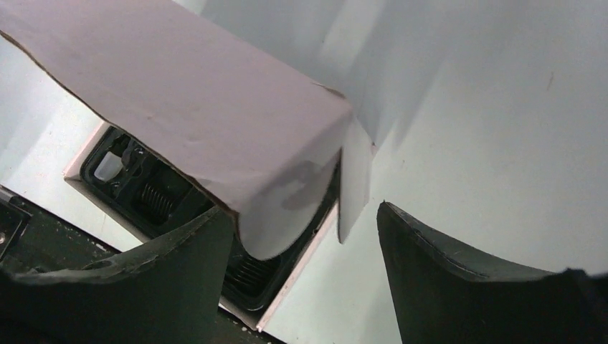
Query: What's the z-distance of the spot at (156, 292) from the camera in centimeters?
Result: 7.2
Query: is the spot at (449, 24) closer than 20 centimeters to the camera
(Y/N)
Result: N
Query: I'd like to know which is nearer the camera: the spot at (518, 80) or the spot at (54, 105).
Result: spot at (518, 80)
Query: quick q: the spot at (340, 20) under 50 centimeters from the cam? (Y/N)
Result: Y
